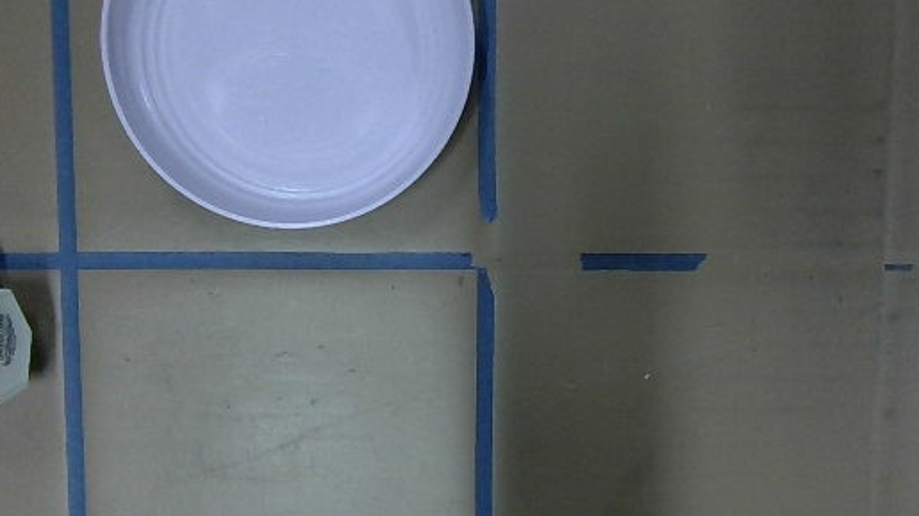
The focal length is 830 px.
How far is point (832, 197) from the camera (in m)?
0.491
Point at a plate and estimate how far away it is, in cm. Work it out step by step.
Position in the image: (289, 16)
Endpoints: (100, 41), (473, 41)
Size in the image = 473 - 100 = 373 px
Real size ≈ 20.2 cm
Depth = focal length · real size / size in the image = 830 · 20.2 / 373 = 44.9 cm
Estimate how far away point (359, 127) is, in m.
0.471
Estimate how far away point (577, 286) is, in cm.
48.9
